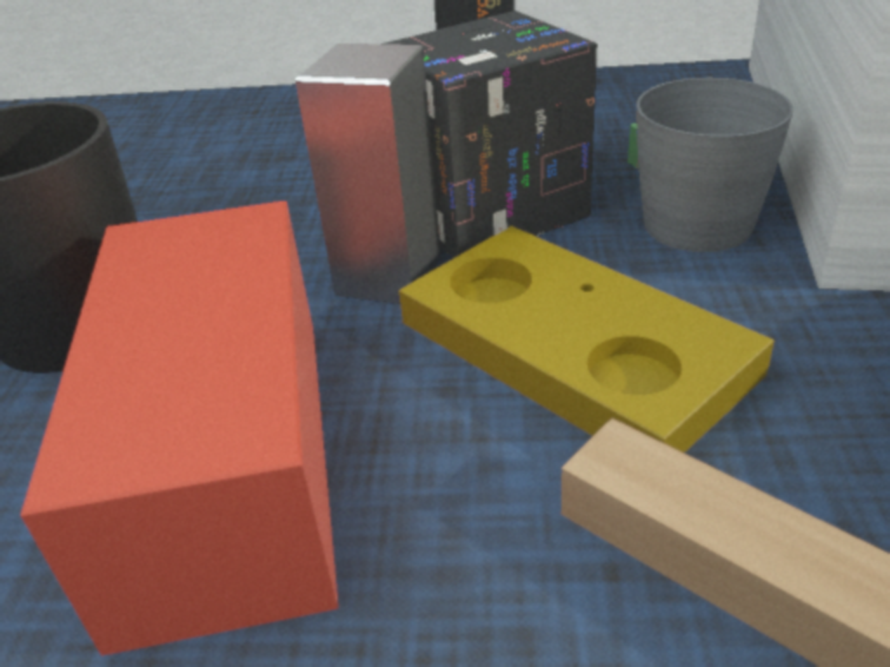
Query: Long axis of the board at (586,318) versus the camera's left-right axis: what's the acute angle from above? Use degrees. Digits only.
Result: 46
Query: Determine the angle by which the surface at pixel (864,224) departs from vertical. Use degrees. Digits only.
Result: 0
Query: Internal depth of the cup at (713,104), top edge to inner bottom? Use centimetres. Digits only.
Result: 5
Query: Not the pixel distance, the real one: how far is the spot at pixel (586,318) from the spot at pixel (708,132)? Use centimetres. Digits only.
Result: 14
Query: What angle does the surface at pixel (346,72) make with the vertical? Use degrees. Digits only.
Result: 89
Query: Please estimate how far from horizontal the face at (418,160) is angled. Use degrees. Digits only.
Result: 90
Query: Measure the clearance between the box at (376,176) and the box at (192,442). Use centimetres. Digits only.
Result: 2
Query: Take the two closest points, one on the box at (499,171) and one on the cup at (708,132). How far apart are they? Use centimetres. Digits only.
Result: 2
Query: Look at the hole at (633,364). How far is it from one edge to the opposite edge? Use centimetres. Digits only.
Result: 3
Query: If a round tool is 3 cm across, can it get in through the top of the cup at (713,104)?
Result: yes
